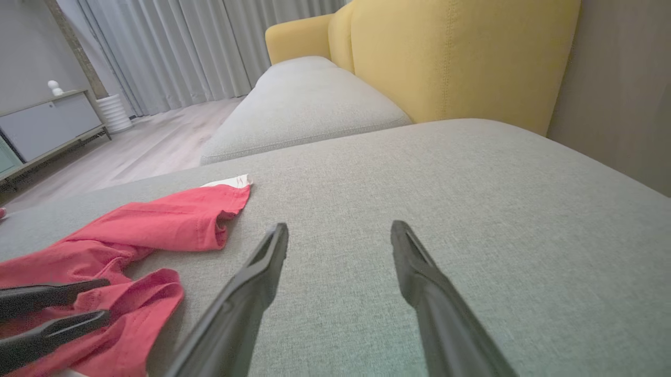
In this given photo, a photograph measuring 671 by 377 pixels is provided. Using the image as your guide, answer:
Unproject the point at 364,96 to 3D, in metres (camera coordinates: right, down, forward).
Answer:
(0.084, -0.338, 0.765)

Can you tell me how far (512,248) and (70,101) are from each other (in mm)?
3269

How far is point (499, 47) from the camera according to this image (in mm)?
503

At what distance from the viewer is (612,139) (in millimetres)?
500

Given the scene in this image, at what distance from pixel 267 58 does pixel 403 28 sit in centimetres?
320.8

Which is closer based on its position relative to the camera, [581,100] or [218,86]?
[581,100]

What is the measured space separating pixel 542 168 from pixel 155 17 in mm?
4143

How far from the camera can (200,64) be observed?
3.234m

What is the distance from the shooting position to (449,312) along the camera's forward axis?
0.066 meters

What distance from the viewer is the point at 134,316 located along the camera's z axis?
0.552 ft

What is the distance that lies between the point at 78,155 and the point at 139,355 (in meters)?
3.136

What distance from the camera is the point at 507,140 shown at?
0.362 m

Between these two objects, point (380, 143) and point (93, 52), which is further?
point (93, 52)

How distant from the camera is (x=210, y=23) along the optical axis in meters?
3.014

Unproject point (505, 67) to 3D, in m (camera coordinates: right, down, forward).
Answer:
(0.351, -0.296, 0.525)

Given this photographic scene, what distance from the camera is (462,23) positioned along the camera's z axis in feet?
1.597

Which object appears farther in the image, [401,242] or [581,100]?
[581,100]

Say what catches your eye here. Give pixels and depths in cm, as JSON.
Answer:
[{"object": "yellow backrest", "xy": [445, 58], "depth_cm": 53.3}]
